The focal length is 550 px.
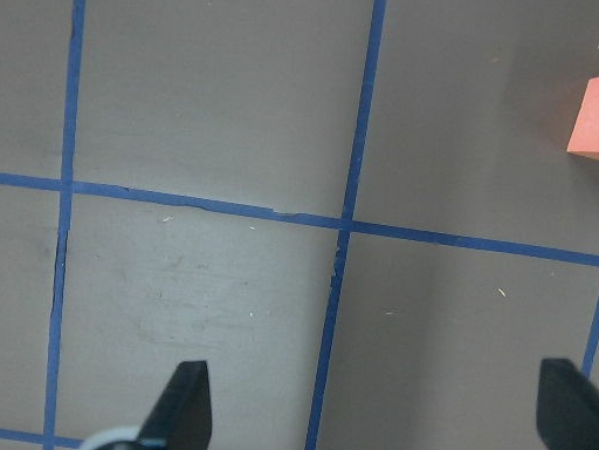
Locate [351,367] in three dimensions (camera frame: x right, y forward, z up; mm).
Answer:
(47, 493, -129)

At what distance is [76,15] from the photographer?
1.500 feet

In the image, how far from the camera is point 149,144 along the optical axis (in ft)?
1.54

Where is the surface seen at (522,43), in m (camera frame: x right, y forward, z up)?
(0.185, 0.447, 0.150)

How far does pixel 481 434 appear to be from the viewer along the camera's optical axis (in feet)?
1.63

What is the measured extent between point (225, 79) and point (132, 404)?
30.2 cm

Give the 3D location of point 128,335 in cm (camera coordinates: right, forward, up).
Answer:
(-15.2, 49.5, -9.9)

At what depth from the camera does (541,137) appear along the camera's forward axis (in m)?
0.46

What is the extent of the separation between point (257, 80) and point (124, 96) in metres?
0.11

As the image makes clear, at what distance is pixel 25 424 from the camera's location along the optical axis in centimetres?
51.2

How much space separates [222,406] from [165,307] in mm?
105

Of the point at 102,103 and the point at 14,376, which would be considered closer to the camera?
the point at 102,103

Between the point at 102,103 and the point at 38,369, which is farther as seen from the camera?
the point at 38,369

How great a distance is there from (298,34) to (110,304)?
0.28 metres

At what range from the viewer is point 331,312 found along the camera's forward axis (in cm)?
48.6

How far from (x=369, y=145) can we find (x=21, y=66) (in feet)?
0.96

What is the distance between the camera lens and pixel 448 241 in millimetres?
472

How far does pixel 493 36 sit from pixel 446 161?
0.353 feet

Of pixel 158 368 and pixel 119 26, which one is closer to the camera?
pixel 119 26

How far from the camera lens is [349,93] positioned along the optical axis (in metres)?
0.46

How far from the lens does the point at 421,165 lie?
464 millimetres
